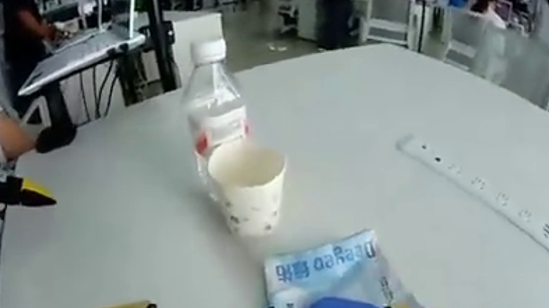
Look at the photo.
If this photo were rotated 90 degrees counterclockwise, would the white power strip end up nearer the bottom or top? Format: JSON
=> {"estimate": "top"}
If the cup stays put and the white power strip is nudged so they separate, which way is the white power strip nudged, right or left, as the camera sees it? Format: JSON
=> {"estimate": "right"}
